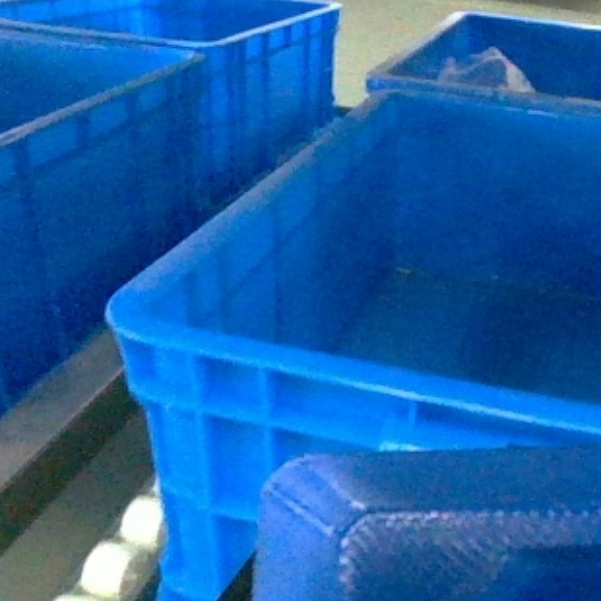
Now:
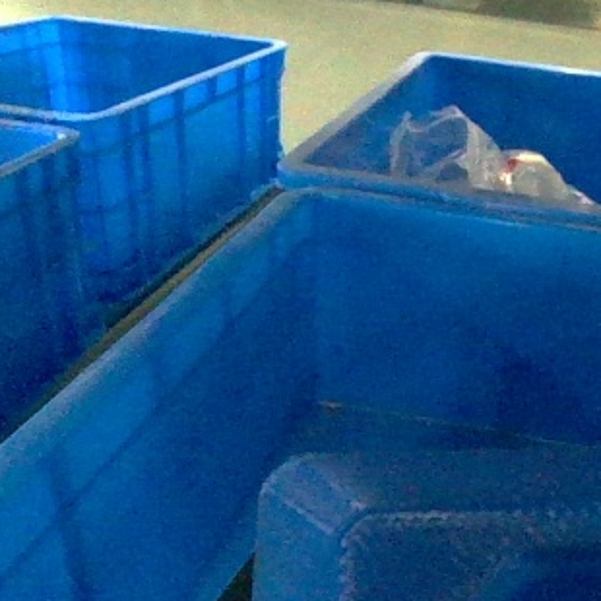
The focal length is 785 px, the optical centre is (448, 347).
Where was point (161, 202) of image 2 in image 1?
[249, 126]
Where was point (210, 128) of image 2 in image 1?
[285, 70]
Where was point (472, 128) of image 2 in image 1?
[509, 68]
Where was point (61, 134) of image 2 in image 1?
[189, 54]
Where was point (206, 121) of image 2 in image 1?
[282, 62]
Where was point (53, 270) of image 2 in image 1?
[183, 161]
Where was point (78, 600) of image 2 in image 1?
[274, 319]
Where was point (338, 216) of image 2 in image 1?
[416, 110]
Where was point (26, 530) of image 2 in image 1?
[258, 248]
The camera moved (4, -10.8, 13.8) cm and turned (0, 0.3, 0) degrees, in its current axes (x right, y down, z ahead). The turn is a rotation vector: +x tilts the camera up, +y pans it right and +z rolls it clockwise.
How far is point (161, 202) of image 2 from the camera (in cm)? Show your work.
Match in image 1: (249, 126)
Lens distortion: small
With the camera's turn undone = (249, 126) rotated by (0, -0.3, 0) degrees = (245, 126)
Parallax in x = 245 − 161 = 84 px
Pixels from centre = 245 − 448 = -203 px
Depth = (focal length × move right − pixels from centre × move ahead) ÷ parallax = (785 × 4 − (-203) × 13.8) ÷ 84 = (3140 − (-2801.4)) ÷ 84 = 5941.4 ÷ 84 = 70.7 cm
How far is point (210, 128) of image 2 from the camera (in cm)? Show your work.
Match in image 1: (285, 70)
Lens distortion: small
With the camera's turn undone = (285, 70) rotated by (0, -0.3, 0) degrees = (281, 70)
Parallax in x = 281 − 210 = 71 px
Pixels from centre = 281 − 448 = -167 px
Depth = (focal length × move right − pixels from centre × move ahead) ÷ parallax = (785 × 4 − (-167) × 13.8) ÷ 71 = (3140 − (-2304.6)) ÷ 71 = 5444.6 ÷ 71 = 76.7 cm
